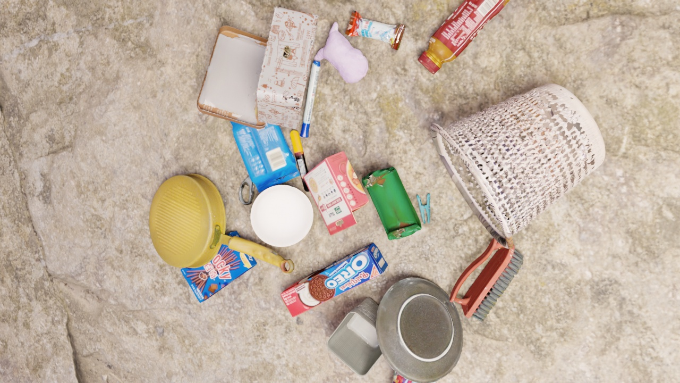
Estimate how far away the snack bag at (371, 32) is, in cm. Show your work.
Edge pixels: (348, 22), (401, 38)
Actual size parallel to the image plane ≈ 10.1 cm
Size in pixels = √((401 - 348)² + (38 - 22)²) = 55 px
Focal length ≈ 490 px
Distance = focal length · actual size / size in pixels = 490 · 10.1 / 55 = 90.0 cm
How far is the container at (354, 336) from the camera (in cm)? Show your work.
Edge pixels: (378, 304), (337, 356)
Actual size parallel to the image plane ≈ 12.1 cm
Size in pixels = √((378 - 337)² + (356 - 304)²) = 66 px
Distance = focal length · actual size / size in pixels = 490 · 12.1 / 66 = 89.8 cm
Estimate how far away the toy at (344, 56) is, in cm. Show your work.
Edge pixels: (326, 41), (368, 70)
Actual size parallel to the image plane ≈ 9.5 cm
Size in pixels = √((368 - 326)² + (70 - 41)²) = 51 px
Distance = focal length · actual size / size in pixels = 490 · 9.5 / 51 = 91.3 cm
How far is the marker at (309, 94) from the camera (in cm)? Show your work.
Edge pixels: (316, 60), (304, 137)
Actual size parallel to the image plane ≈ 14.9 cm
Size in pixels = √((316 - 304)² + (137 - 60)²) = 78 px
Distance = focal length · actual size / size in pixels = 490 · 14.9 / 78 = 93.6 cm
